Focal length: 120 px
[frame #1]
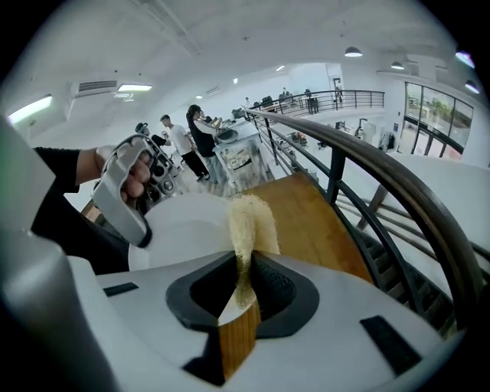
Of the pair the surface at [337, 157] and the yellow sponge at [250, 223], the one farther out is the surface at [337, 157].
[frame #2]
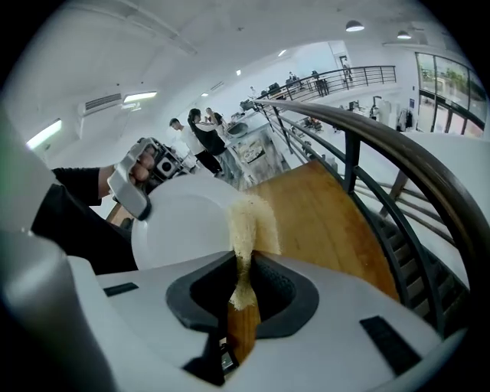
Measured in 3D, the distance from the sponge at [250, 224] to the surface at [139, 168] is 15.1 cm.
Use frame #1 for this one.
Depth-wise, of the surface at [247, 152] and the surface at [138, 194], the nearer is the surface at [138, 194].
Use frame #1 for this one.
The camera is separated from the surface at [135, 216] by 8.4 cm.
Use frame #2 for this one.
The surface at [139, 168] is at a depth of 11.7 cm.
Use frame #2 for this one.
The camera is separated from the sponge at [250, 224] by 10.2 cm.
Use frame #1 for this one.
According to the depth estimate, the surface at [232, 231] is 10.3 cm from the camera.
